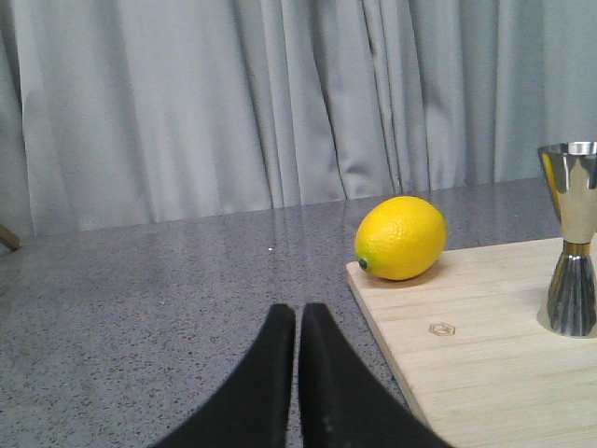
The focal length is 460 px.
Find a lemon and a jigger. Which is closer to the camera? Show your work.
Lemon: at (401, 238), depth ≈ 35.9 cm
Jigger: at (569, 310), depth ≈ 28.7 cm
Depths: 28.7 < 35.9
Closer: jigger
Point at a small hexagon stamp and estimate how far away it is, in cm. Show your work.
Pixel: (440, 329)
Opposite edges: (429, 329), (455, 329)
Size in the image = 455 - 429 = 26 px
Real size ≈ 1.7 cm
Depth = focal length × real size / size in the image = 460 × 1.7 / 26 = 30.1 cm
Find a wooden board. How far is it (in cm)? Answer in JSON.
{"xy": [505, 382], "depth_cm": 25.1}
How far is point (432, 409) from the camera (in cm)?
23.6
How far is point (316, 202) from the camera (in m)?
0.761
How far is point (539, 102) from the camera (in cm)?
77.8
